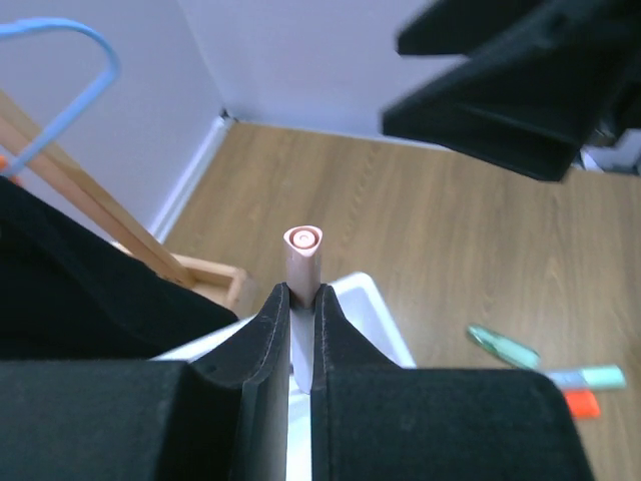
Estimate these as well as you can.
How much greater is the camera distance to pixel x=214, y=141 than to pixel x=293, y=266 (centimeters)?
63.7

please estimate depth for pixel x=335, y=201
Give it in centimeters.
64.1

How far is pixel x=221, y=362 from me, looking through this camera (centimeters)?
7.8

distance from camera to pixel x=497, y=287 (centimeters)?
53.0

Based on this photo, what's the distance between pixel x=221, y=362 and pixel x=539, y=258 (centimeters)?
56.4

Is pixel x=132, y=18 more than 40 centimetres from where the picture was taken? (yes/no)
yes

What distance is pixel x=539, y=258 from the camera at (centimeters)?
54.2

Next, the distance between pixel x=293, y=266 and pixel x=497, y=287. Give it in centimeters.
47.8

